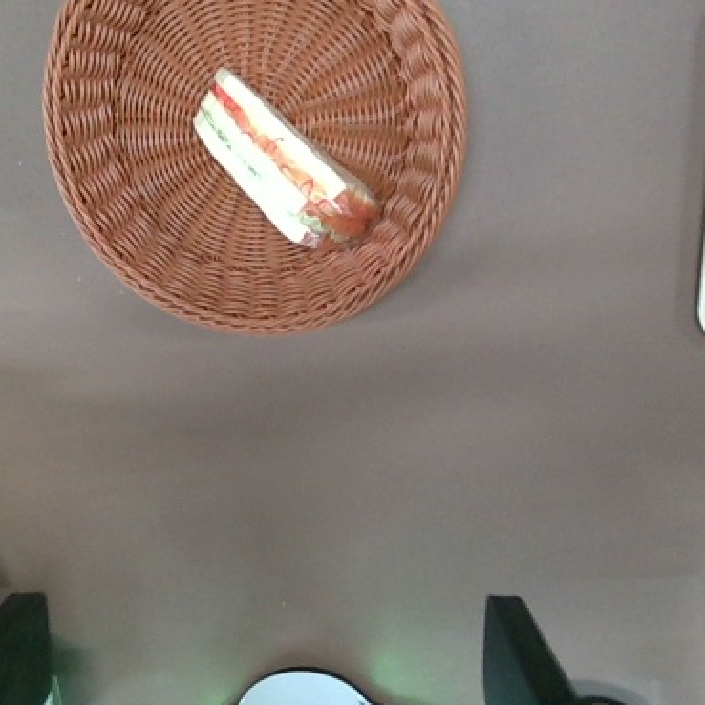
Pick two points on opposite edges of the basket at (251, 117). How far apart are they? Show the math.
Real size ≈ 29.1 cm
Edges: (44, 117), (465, 117)
Size in the image = 465 - 44 = 421 px
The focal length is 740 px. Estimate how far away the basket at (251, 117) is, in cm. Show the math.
Depth = focal length * real size / size in the image = 740 * 29.1 / 421 = 51.1 cm
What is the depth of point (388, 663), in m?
0.733
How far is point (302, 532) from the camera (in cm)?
68.5
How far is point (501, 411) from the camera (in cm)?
62.8
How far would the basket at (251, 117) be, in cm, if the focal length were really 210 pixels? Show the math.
Depth = focal length * real size / size in the image = 210 * 29.1 / 421 = 14.5 cm
